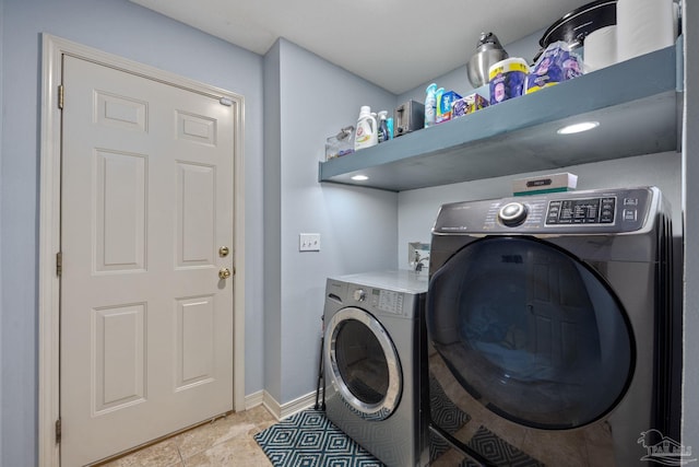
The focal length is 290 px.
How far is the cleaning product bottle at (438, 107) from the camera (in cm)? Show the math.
Opposite edges: (441, 87), (436, 123)
True size ≈ 17.4 cm
Size in pixels = sqrt((441 - 436)^2 + (123 - 87)^2) = 36 px
Distance = focal length * true size / size in pixels = 290 * 17.4 / 36 = 140.2 cm
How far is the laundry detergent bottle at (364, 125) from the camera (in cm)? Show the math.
Opposite edges: (365, 105), (365, 148)
True size ≈ 25.5 cm
Size in pixels = 148 - 105 = 43 px
Distance = focal length * true size / size in pixels = 290 * 25.5 / 43 = 172.0 cm
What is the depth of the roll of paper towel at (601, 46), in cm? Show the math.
Opposite edges: (599, 29), (599, 69)
True size ≈ 13.9 cm
Size in pixels = 69 - 29 = 40 px
Distance = focal length * true size / size in pixels = 290 * 13.9 / 40 = 100.8 cm
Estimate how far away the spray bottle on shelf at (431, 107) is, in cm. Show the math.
Opposite edges: (431, 83), (428, 127)
True size ≈ 21.5 cm
Size in pixels = sqrt((431 - 428)^2 + (127 - 83)^2) = 44 px
Distance = focal length * true size / size in pixels = 290 * 21.5 / 44 = 141.7 cm
